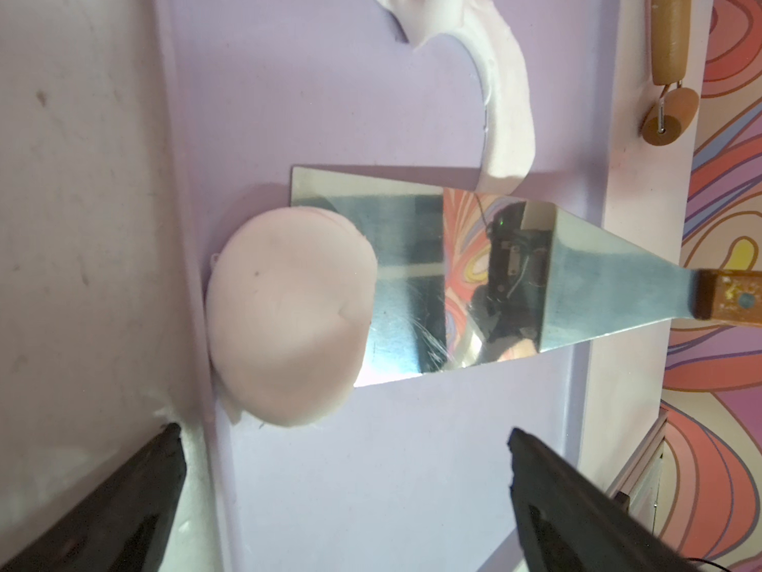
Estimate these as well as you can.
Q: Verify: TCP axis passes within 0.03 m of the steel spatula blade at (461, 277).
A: No
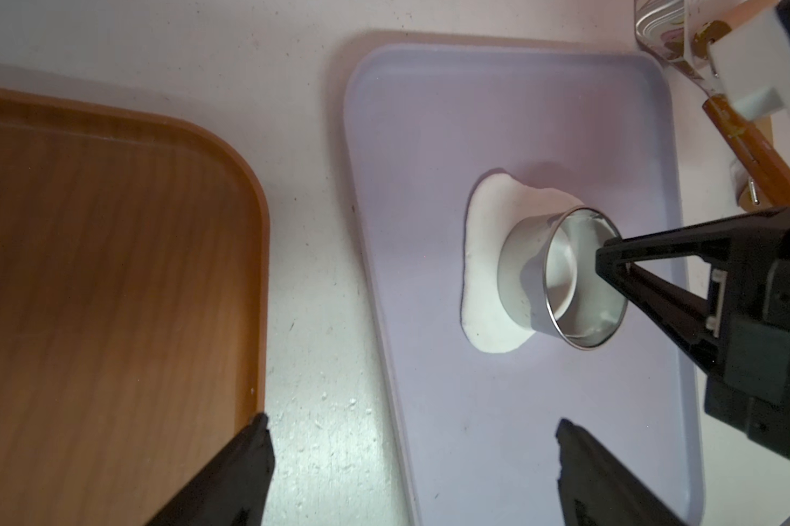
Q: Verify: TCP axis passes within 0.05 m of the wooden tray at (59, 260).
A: No
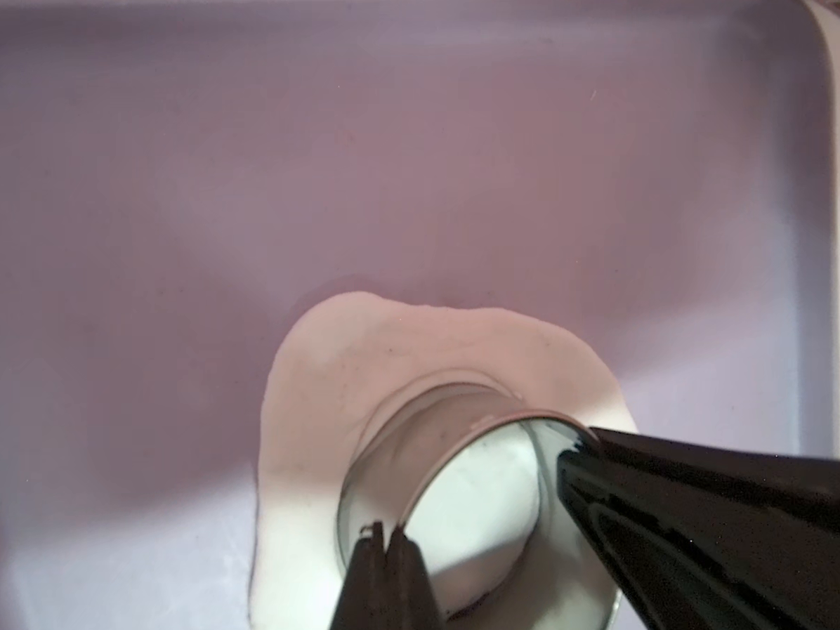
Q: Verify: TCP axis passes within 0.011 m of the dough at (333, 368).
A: No
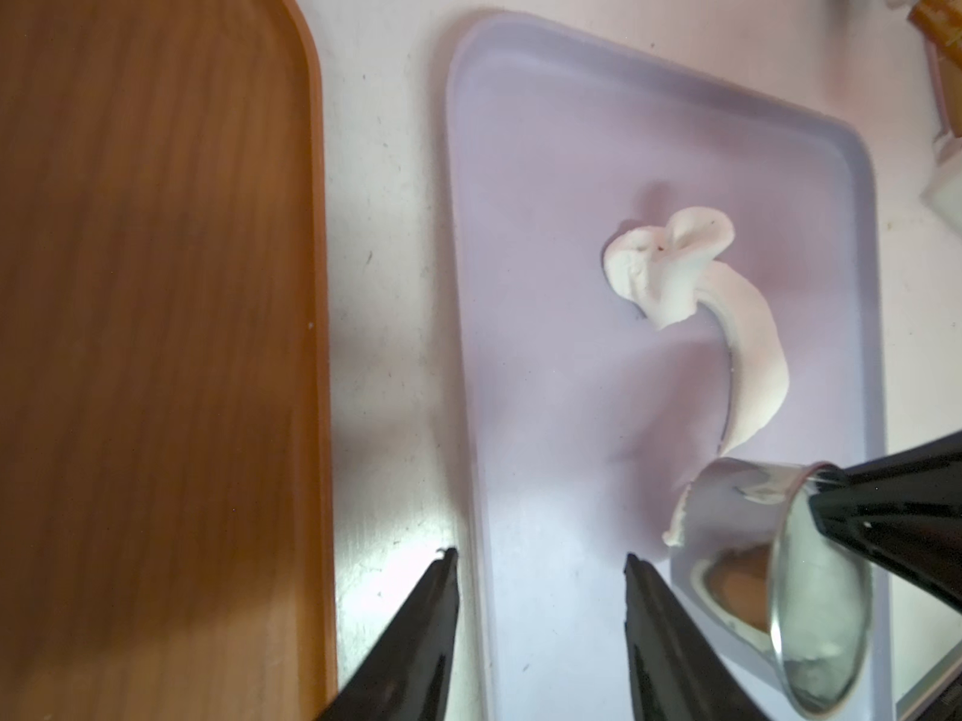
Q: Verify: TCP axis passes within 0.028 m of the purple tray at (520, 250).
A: No
